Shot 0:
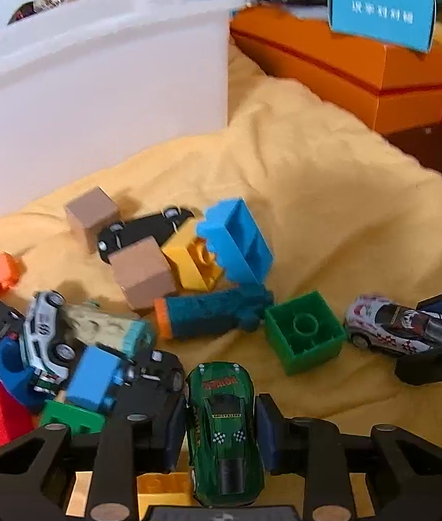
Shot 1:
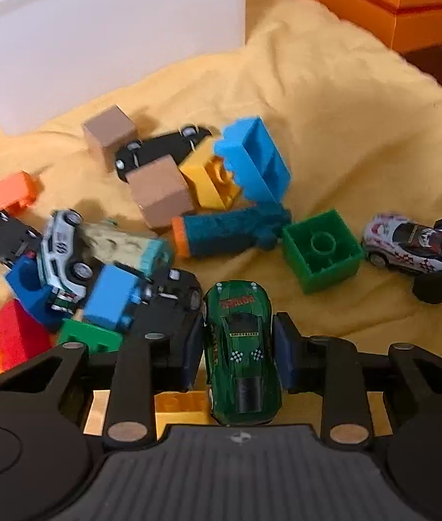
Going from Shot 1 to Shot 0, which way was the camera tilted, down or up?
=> Up
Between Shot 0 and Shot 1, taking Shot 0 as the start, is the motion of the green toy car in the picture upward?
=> Yes
